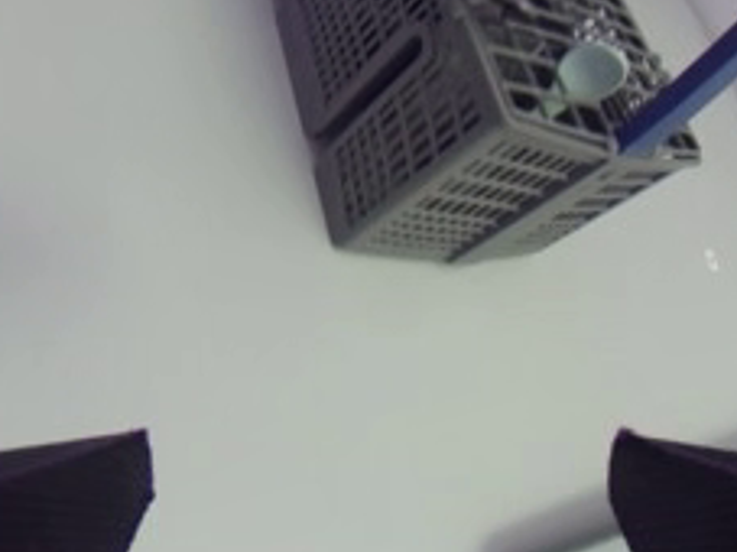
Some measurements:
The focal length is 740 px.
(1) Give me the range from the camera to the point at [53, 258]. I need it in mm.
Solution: 262 mm
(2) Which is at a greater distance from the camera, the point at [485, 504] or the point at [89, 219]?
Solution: the point at [485, 504]
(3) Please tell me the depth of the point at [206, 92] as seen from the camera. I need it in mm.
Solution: 336 mm
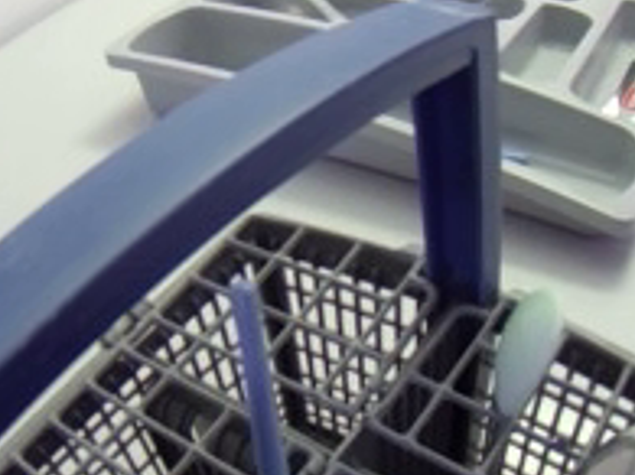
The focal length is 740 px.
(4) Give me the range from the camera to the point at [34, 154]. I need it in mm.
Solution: 508 mm
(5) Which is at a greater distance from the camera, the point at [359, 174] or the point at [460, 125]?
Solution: the point at [359, 174]
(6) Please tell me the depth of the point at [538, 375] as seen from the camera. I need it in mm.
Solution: 161 mm
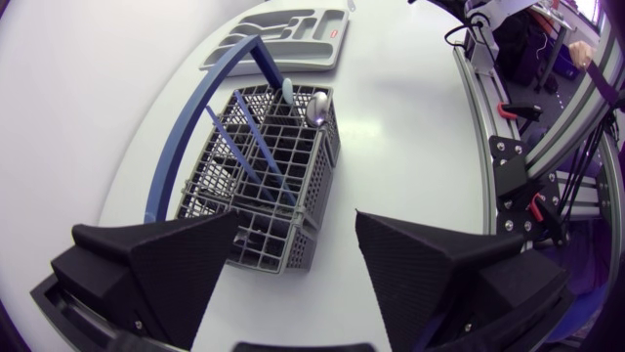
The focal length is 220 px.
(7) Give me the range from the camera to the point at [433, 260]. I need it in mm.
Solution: 46 mm
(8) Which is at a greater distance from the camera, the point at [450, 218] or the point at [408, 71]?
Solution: the point at [408, 71]
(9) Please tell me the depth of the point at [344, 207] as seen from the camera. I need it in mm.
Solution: 306 mm
